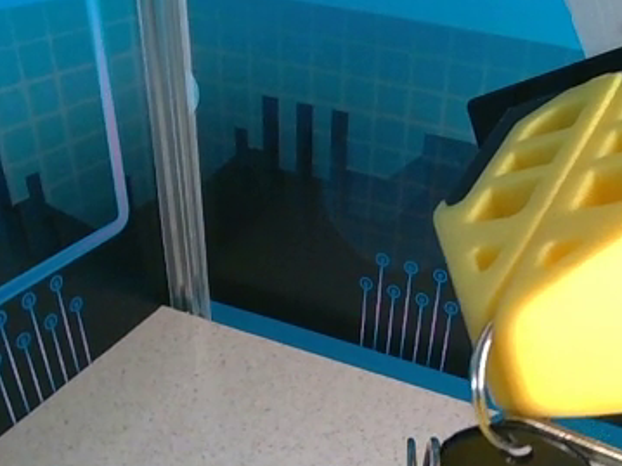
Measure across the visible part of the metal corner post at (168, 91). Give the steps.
Real size ≈ 5.0 cm
Opposite edges: (147, 94), (192, 89)
Size in the image = √((192 - 147)² + (94 - 89)²) = 45 px
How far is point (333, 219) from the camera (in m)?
0.802
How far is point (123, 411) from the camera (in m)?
0.737
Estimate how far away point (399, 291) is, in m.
0.820
